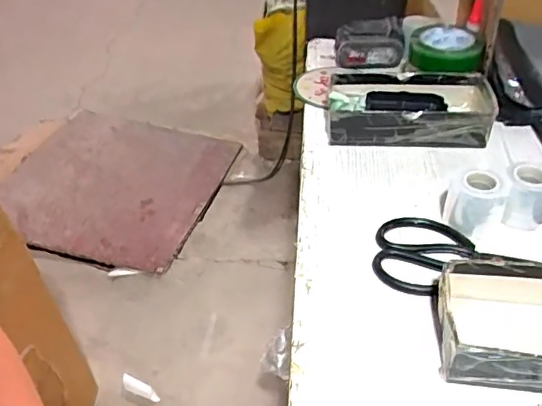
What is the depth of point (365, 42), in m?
0.930
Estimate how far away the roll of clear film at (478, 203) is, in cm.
61.2
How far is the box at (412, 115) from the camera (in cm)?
79.0
